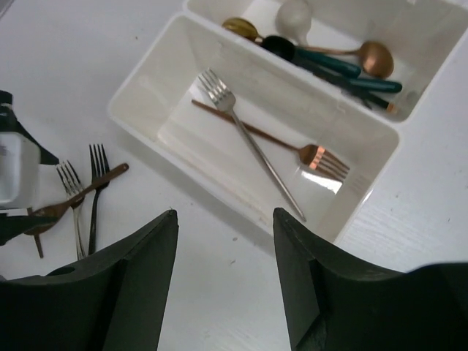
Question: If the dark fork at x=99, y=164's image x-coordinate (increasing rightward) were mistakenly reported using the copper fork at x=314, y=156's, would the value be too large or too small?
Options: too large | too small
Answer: too large

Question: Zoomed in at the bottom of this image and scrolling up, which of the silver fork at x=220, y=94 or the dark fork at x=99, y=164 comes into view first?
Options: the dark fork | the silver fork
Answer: the dark fork

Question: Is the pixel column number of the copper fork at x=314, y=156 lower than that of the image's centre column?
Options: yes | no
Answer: no

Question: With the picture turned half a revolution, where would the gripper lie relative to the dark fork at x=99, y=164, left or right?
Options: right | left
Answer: left

